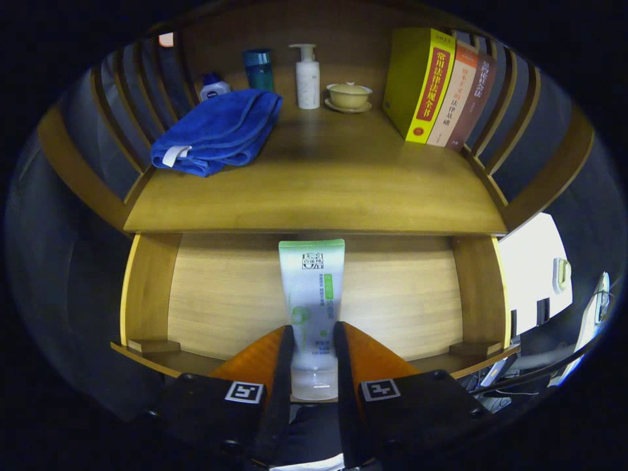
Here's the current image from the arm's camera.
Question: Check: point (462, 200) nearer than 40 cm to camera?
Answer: Yes

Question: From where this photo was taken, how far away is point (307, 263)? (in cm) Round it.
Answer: Somewhere near 14 cm.

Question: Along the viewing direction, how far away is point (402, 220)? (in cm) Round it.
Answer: It's 23 cm away.

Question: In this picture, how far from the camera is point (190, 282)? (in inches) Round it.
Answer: Its depth is about 13 in.

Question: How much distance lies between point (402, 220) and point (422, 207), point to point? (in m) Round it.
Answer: About 0.04 m apart.

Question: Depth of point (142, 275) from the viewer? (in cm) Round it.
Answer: Somewhere near 23 cm.

